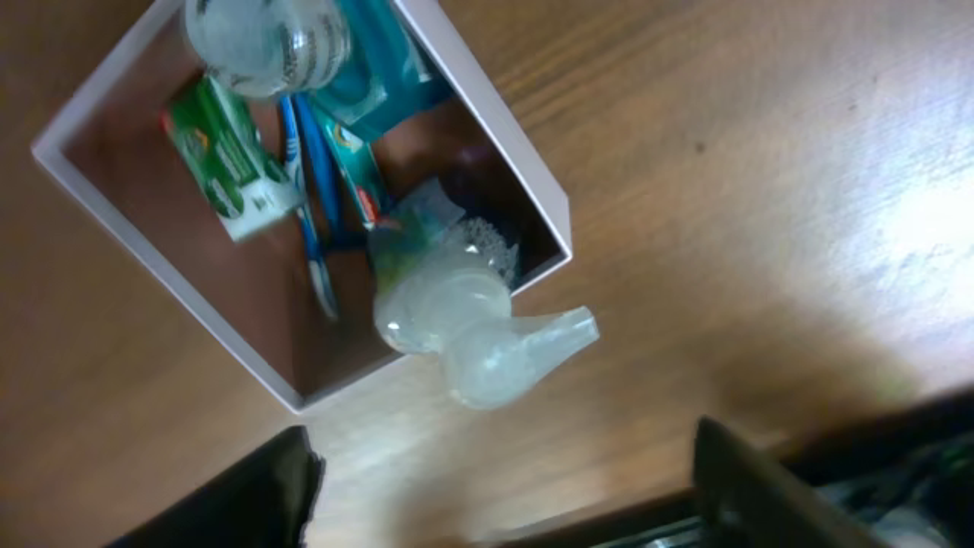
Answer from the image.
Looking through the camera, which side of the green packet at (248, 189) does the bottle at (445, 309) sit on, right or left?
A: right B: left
A: right
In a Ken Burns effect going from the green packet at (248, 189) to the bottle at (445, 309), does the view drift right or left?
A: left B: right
B: right
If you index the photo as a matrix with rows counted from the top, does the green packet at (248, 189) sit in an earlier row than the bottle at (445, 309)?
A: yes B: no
A: yes
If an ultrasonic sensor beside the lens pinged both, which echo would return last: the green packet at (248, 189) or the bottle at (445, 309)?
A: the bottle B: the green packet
B: the green packet
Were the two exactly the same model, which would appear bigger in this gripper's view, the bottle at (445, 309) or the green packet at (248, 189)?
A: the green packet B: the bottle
B: the bottle
